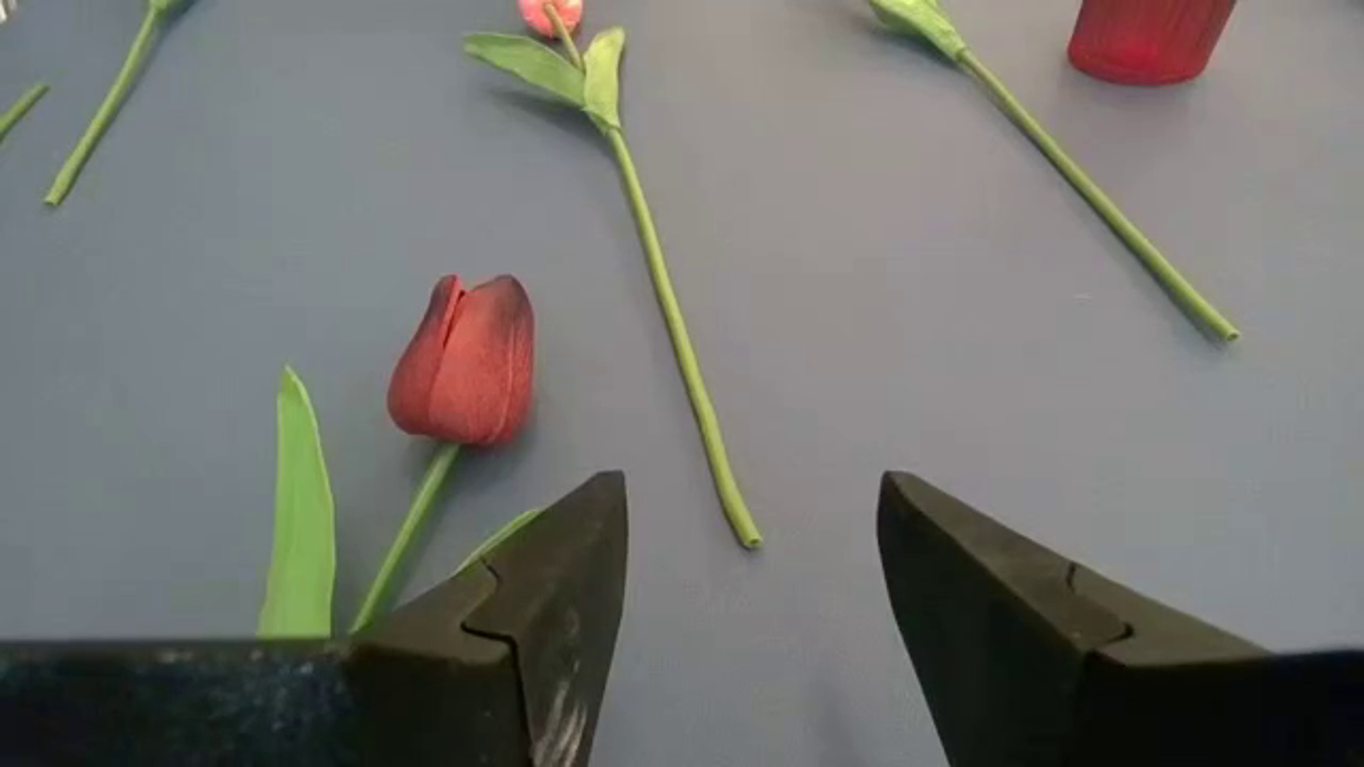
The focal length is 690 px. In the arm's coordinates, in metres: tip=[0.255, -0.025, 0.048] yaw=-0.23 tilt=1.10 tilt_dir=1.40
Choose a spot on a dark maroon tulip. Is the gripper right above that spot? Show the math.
Dark maroon tulip: at (465, 361)
Spot straight below the gripper: (770, 635)
Gap right in the picture ~ -0.070 m
Gap up in the picture ~ 0.059 m
Picture right, in the arm's axes = (cos(yaw), sin(yaw)) = (cos(-0.23), sin(-0.23)) = (0.974, -0.228)
Picture up, in the arm's axes = (-sin(yaw), cos(yaw)) = (0.228, 0.974)
Move = gap right * picture right + gap up * picture up = -0.070 * (0.974, -0.228) + 0.059 * (0.228, 0.974) = (-0.055, 0.073) m
New position = tip + move = (0.255, -0.025) + (-0.055, 0.073) = (0.200, 0.048) m
Length of the move = sqrt((-0.055)**2 + 0.073**2) = 0.091 m
Lined up (within 0.02 m)? 0.091 >= 0.02, so no
